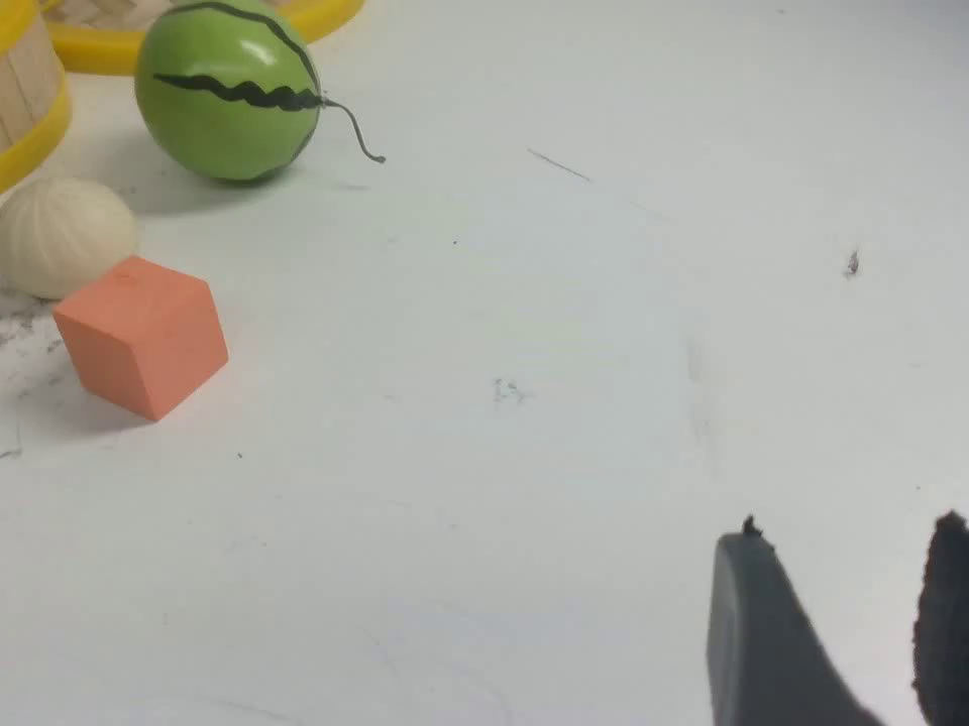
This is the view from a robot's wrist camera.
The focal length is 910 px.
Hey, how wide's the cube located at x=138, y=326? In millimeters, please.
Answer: 53 mm, roughly.
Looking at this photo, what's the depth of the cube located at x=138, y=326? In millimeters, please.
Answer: Depth: 283 mm.
